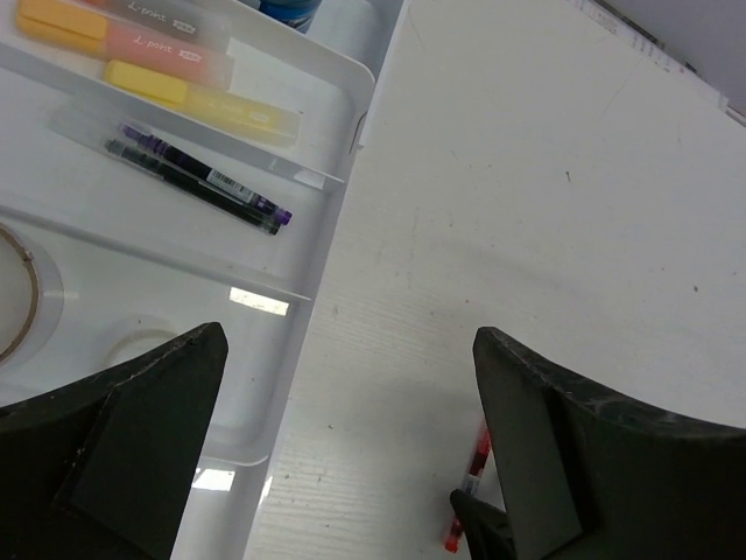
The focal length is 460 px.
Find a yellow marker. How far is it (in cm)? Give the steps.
Location: (260, 121)
Endpoints: (196, 119), (205, 87)
Apparent size = sqrt((205 - 196)^2 + (119 - 87)^2) = 33 px
Real size: about 2.2 cm
Distance = focal length * real size / apparent size = 460 * 2.2 / 33 = 30.7 cm
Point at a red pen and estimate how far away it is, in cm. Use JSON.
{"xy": [470, 484], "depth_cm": 35.8}
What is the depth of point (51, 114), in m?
0.26
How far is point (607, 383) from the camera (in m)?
0.43
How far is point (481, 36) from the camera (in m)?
0.40
